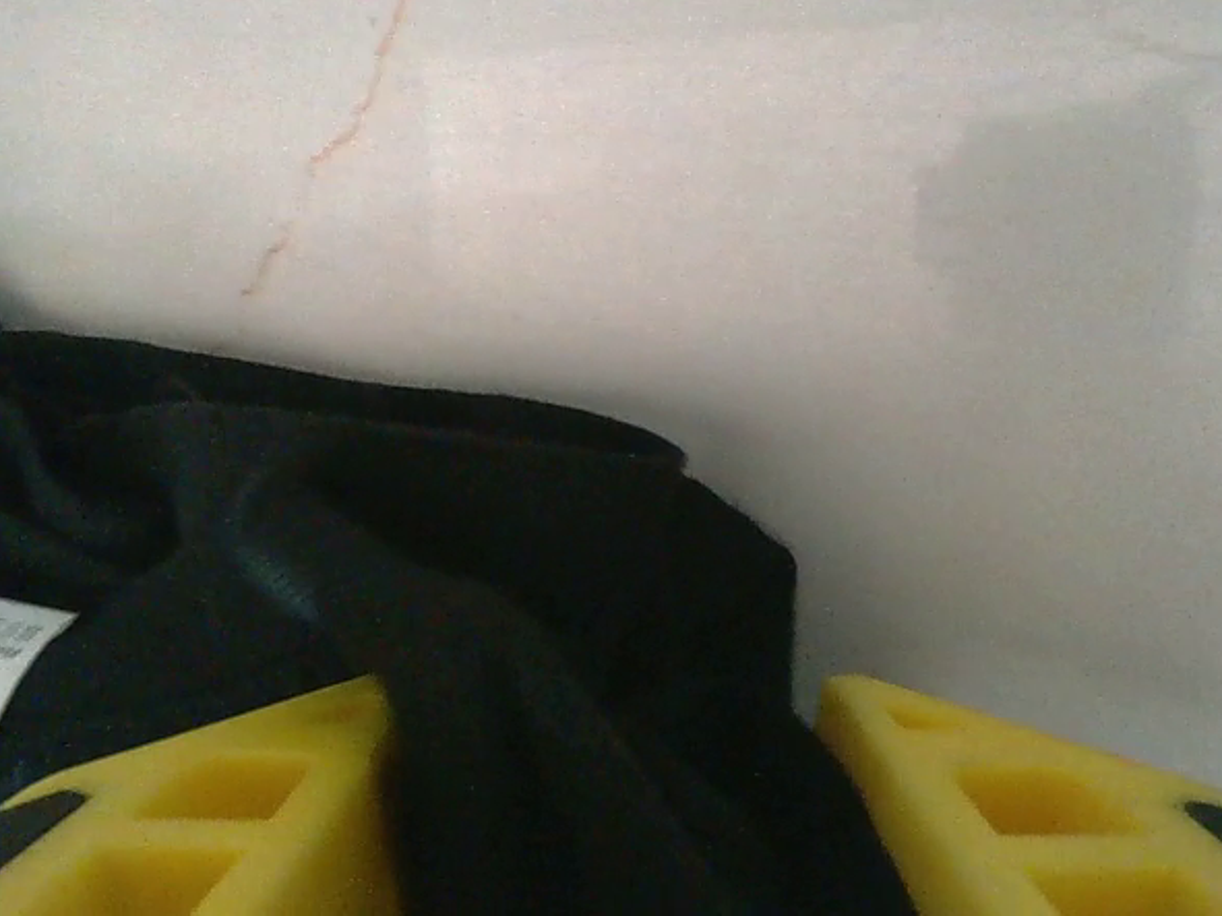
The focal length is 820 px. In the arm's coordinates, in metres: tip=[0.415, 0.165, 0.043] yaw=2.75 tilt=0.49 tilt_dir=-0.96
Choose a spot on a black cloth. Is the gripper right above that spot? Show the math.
Black cloth: at (261, 534)
Where the gripper would land: (630, 710)
Offset right in the image ≈ -0.031 m
Offset up in the image ≈ 0.024 m
Image right, in the arm's axes = (cos(yaw), sin(yaw)) = (cos(2.75), sin(2.75)) = (-0.924, 0.382)
Image up, in the arm's axes = (-sin(yaw), cos(yaw)) = (-0.382, -0.924)
Move = offset right * image right + offset up * image up = -0.031 * (-0.924, 0.382) + 0.024 * (-0.382, -0.924) = (0.019, -0.034) m
New position = tip + move = (0.415, 0.165) + (0.019, -0.034) = (0.434, 0.131) m
Distance to move = sqrt(0.019^2 + (-0.034)^2) = 0.039 m
Lined up (within 0.02 m)? 0.039 >= 0.02, so no
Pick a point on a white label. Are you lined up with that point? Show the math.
White label: at (5, 635)
Where the gripper would land: (630, 710)
Offset right in the image ≈ -0.086 m
Offset up in the image ≈ -0.001 m
Image right, in the arm's axes = (cos(yaw), sin(yaw)) = (cos(2.75), sin(2.75)) = (-0.924, 0.382)
Image up, in the arm's axes = (-sin(yaw), cos(yaw)) = (-0.382, -0.924)
Move = offset right * image right + offset up * image up = -0.086 * (-0.924, 0.382) + (-0.001) * (-0.382, -0.924) = (0.080, -0.032) m
New position = tip + move = (0.415, 0.165) + (0.080, -0.032) = (0.495, 0.133) m
Distance to move = sqrt(0.080^2 + (-0.032)^2) = 0.086 m
Lined up (within 0.02 m)? 0.086 >= 0.02, so no
